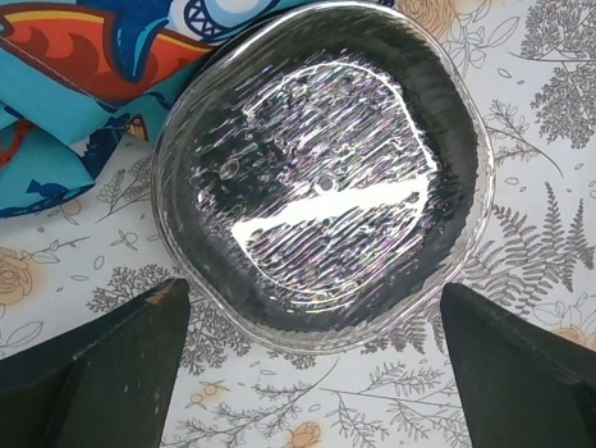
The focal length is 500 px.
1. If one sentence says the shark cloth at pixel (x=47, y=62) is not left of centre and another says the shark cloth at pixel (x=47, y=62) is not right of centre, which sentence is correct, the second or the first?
the second
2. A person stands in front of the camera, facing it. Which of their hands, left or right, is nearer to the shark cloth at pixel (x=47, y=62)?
right
